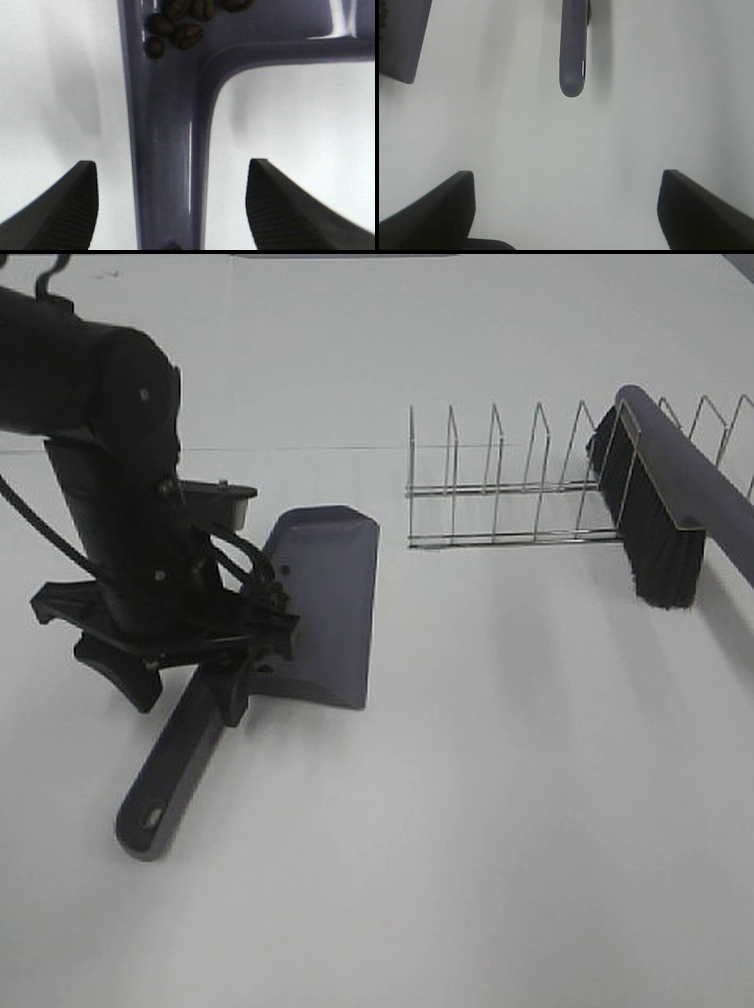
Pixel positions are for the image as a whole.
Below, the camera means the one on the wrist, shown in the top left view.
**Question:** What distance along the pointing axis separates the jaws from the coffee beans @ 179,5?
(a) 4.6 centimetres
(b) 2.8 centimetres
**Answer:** (a) 4.6 centimetres

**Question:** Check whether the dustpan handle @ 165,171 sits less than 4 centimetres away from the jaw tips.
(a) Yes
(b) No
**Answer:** (b) No

